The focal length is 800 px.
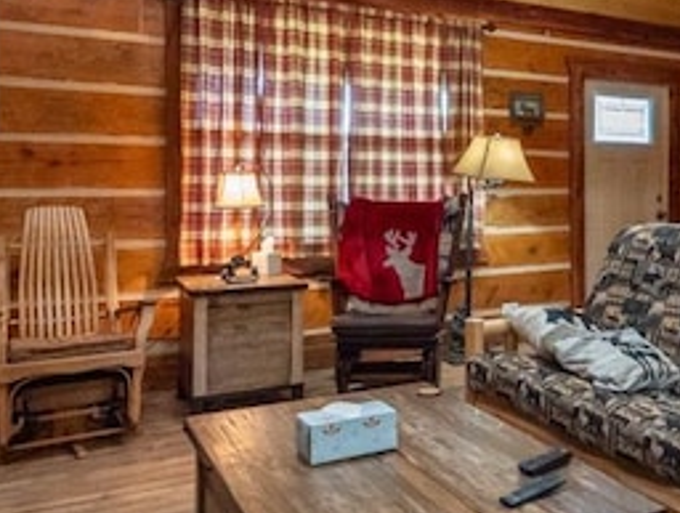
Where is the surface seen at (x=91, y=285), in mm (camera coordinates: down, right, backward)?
(111, -1088, -4077)

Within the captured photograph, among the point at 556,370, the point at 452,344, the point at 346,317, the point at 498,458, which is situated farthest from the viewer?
the point at 452,344

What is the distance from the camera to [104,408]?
3996 millimetres

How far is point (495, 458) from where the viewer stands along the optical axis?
6.33 feet

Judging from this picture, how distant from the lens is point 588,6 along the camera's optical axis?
520 cm

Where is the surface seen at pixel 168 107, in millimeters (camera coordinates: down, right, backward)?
(-798, -858, -4464)

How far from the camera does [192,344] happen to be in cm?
410

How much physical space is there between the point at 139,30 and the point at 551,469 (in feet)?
11.2

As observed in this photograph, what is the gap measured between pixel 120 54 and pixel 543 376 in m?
2.85

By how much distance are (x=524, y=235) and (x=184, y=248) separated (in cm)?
218

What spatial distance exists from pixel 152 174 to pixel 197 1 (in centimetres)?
94

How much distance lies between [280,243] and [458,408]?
8.40 ft

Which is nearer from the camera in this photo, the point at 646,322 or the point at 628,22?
the point at 646,322

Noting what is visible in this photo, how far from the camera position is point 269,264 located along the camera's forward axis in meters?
4.32

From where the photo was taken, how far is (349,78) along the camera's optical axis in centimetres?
472

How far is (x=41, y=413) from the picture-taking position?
153 inches

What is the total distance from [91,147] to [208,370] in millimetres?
1296

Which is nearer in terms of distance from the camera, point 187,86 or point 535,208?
point 187,86

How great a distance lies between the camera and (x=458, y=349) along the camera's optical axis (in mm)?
4835

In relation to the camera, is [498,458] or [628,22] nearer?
[498,458]

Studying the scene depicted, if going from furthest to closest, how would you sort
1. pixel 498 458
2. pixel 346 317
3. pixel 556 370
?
pixel 346 317 → pixel 556 370 → pixel 498 458

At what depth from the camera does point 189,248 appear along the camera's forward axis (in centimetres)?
452

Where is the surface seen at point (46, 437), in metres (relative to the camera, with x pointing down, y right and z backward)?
(0.74, -1.19, -3.88)
